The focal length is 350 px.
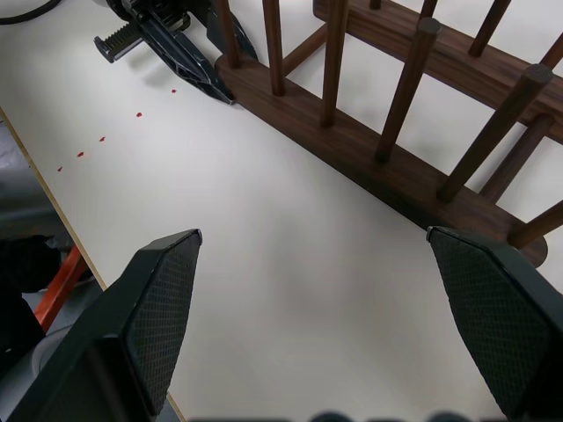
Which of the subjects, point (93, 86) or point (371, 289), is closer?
point (371, 289)

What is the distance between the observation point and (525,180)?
19.9 centimetres

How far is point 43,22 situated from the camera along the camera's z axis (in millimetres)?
285

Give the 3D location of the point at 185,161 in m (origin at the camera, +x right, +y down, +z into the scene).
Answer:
(-0.060, -0.032, 0.224)

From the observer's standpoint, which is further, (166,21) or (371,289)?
(166,21)

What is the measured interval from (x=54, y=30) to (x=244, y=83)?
0.182 m

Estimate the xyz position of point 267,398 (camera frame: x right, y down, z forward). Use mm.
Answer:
(-5, 92, 169)

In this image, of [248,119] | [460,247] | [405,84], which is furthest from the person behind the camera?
[248,119]

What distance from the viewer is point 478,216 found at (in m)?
0.180

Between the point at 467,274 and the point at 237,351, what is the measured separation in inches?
5.08

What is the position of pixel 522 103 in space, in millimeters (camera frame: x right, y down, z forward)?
(85, -38, 119)

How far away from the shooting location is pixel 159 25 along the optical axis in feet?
0.758

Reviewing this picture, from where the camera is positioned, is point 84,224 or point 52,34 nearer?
point 84,224

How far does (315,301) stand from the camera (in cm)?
18.5

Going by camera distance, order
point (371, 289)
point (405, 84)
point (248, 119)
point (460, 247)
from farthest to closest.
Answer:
1. point (248, 119)
2. point (371, 289)
3. point (405, 84)
4. point (460, 247)

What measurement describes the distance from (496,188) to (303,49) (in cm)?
15.3

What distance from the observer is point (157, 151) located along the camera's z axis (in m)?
0.228

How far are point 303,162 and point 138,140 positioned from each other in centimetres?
11.2

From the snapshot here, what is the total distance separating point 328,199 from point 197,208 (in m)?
0.079

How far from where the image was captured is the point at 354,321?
0.179 m

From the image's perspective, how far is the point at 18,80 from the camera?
0.864ft

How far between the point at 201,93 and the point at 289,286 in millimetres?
149

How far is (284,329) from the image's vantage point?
181mm
